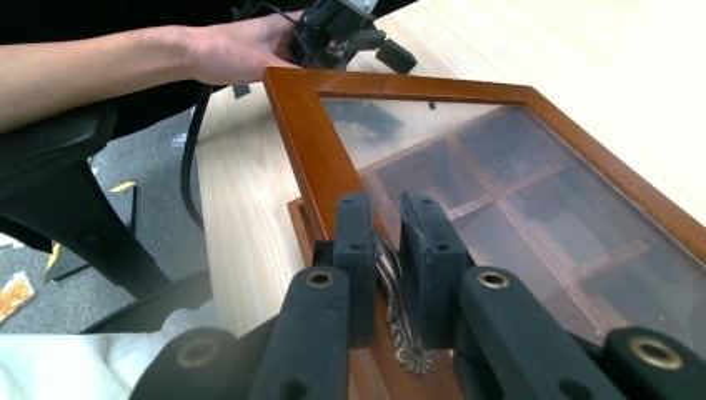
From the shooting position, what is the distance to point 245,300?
29.2 centimetres

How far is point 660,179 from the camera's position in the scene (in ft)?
0.871

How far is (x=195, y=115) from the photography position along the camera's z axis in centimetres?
41.4

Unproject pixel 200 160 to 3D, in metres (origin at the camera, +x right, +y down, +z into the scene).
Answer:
(-0.173, -0.044, 0.412)

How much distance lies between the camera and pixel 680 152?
10.75 inches

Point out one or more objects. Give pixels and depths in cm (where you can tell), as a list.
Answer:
- glass-paned lid [467,167]
- small metal handle [393,292]: 10.3 cm

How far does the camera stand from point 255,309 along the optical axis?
0.939ft

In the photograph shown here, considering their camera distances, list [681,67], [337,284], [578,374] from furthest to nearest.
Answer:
[681,67] > [337,284] > [578,374]

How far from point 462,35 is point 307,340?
0.447 metres

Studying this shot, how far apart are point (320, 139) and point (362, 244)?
12.1 centimetres

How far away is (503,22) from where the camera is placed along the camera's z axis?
41.8 centimetres

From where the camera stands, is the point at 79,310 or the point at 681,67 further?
the point at 79,310

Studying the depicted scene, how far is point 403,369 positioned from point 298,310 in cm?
4.4

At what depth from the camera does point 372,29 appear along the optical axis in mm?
373

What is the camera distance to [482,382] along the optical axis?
0.068 meters

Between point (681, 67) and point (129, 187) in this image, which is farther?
point (129, 187)

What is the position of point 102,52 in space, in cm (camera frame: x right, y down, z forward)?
(-22.3, -13.1, 32.0)

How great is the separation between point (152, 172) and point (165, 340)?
1.437 m
